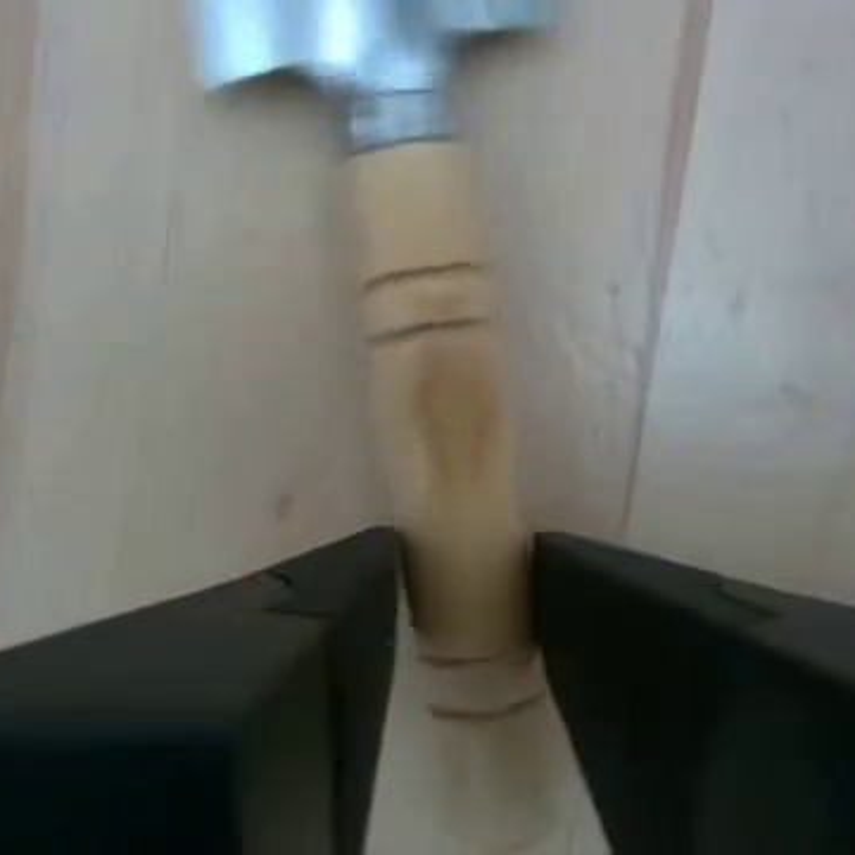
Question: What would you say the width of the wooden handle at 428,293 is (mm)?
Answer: 18

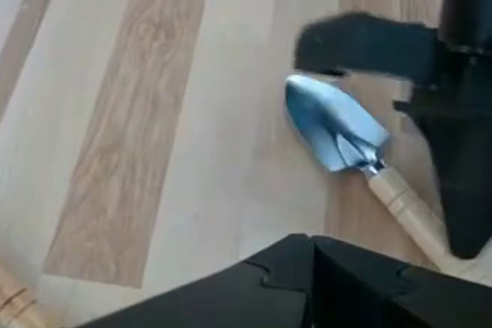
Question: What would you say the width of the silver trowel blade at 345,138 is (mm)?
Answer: 39

